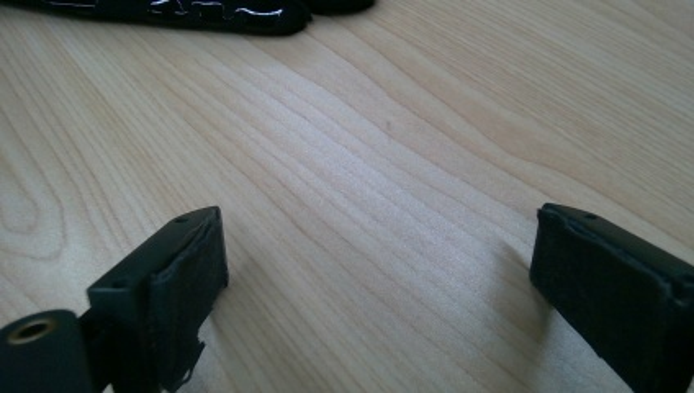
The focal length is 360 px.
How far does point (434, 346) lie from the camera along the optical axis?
0.308 ft

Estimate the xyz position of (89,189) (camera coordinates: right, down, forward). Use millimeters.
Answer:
(-82, -2, 113)

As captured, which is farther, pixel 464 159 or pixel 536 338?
pixel 464 159

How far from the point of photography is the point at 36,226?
0.107 meters

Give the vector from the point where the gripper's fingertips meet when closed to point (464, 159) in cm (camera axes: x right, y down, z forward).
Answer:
(3.1, -1.9, 0.8)

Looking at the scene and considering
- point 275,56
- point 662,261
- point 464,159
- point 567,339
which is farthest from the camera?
point 275,56

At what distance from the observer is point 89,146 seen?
0.395 feet

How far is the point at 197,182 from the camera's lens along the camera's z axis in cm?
11.5

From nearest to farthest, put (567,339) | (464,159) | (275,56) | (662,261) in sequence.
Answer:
(662,261) < (567,339) < (464,159) < (275,56)

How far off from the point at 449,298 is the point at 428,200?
31 millimetres

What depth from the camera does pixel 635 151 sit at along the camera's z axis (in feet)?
0.406

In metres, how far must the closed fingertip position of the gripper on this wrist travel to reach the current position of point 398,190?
0.012

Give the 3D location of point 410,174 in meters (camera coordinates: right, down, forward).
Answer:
(0.021, -0.007, 0.118)

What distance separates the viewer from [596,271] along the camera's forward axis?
7.0cm

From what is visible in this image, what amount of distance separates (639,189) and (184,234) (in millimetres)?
137

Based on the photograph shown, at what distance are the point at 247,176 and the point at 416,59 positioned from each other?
0.266 feet

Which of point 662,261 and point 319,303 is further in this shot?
point 319,303

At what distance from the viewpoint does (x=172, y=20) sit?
146mm

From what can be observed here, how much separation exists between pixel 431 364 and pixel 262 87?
0.356 ft

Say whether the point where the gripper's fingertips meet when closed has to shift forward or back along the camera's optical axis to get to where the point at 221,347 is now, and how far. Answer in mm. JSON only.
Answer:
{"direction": "back", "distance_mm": 19}

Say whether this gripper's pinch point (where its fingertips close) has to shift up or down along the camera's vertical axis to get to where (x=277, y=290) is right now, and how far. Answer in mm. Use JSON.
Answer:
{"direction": "down", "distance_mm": 20}

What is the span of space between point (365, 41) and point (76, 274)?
12.9cm

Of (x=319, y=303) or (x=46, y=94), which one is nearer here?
(x=319, y=303)

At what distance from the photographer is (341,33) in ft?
0.487

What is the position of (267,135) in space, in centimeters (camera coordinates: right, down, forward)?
(-2.7, -2.1, 12.4)

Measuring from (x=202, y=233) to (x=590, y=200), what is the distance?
0.382 ft

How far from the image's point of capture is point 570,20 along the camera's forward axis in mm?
154
